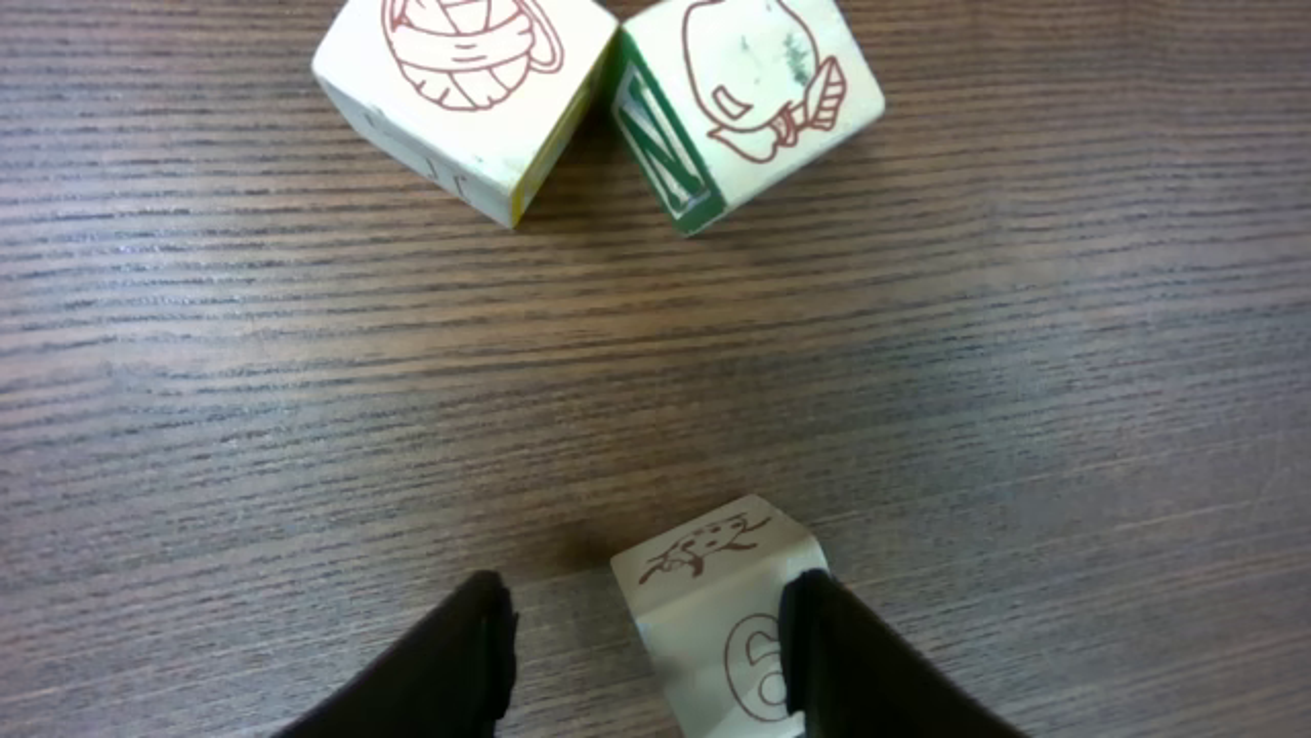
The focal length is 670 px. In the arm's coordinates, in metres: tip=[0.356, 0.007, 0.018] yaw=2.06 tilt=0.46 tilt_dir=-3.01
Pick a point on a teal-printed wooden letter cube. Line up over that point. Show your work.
Teal-printed wooden letter cube: at (744, 85)
Where the gripper would land: (650, 606)
Offset right in the image ≈ 0.013 m
Offset up in the image ≈ 0.075 m
Image right, in the arm's axes = (cos(yaw), sin(yaw)) = (cos(2.06), sin(2.06)) = (-0.470, 0.883)
Image up, in the arm's axes = (-sin(yaw), cos(yaw)) = (-0.883, -0.470)
Move = offset right × image right + offset up × image up = 0.013 × (-0.470, 0.883) + 0.075 × (-0.883, -0.470) = (-0.072, -0.024) m
New position = tip + move = (0.356, 0.007) + (-0.072, -0.024) = (0.284, -0.017) m
Length of the move = √((-0.072)² + (-0.024)²) = 0.076 m
Already lined up (within 0.02 m)? 0.076 ≥ 0.02, so no
